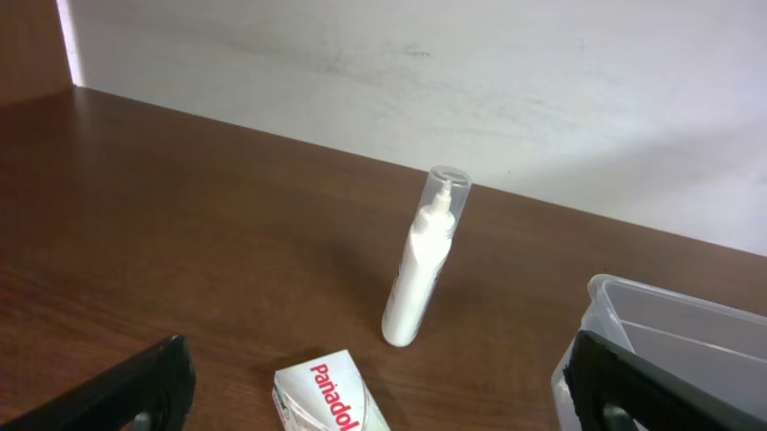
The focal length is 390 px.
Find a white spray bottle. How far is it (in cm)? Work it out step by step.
Location: (448, 183)
Opposite edges: (404, 250), (442, 263)
Size in the image = √((442 − 404)² + (263 − 250)²) = 40 px
Real size ≈ 2.8 cm
Distance from the camera = focal length × real size ÷ size in the image = 390 × 2.8 ÷ 40 = 27.3 cm
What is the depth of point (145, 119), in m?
0.582
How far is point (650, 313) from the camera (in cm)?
27.6
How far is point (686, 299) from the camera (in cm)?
27.0
